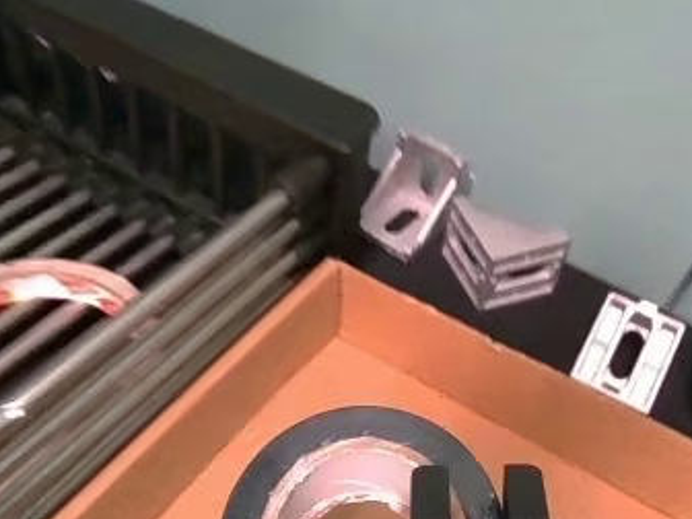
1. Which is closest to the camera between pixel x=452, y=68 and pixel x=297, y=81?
pixel x=297, y=81
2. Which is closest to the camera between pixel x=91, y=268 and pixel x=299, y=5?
pixel x=91, y=268
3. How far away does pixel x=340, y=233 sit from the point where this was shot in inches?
12.4
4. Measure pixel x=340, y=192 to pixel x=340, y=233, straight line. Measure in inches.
0.9
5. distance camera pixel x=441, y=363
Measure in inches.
12.2
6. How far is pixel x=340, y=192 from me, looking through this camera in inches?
11.7
